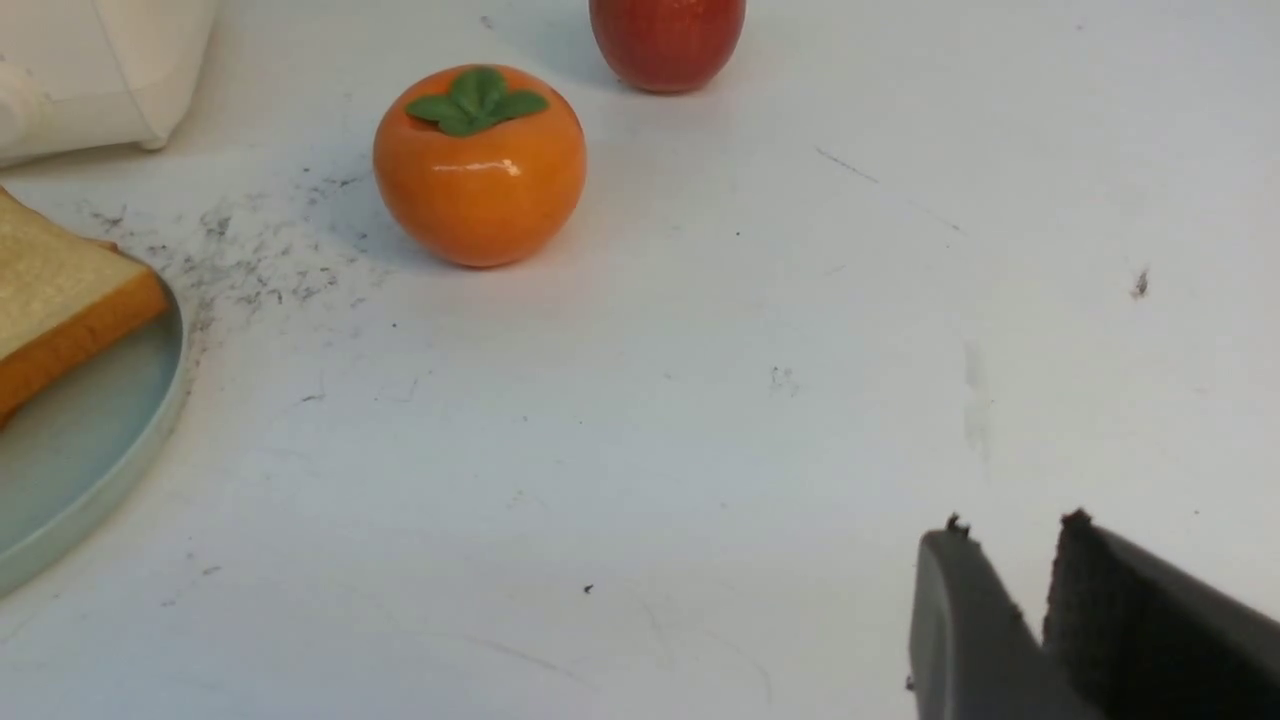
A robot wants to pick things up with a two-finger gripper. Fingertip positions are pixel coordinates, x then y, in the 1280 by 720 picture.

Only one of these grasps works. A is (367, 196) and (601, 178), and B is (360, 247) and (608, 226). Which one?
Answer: A

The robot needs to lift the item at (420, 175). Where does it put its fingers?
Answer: [[368, 191], [598, 163]]

